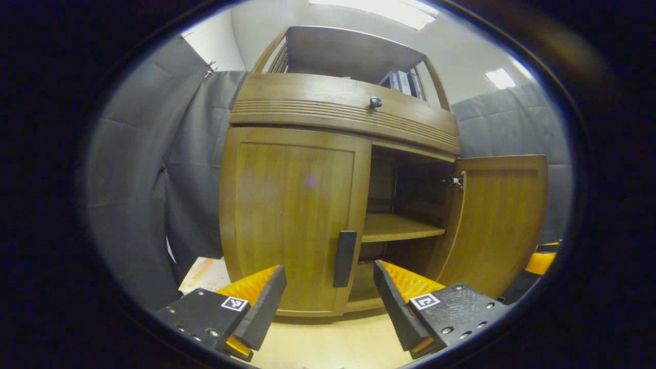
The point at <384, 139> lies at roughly 32.5 cm from the camera.
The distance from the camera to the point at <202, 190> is 66.4 cm.
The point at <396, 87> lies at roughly 47.1 cm from the camera.
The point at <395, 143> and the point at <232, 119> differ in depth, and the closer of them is the point at <232, 119>.
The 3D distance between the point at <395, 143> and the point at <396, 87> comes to 36.6 cm.
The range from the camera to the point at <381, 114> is 31.4 cm.
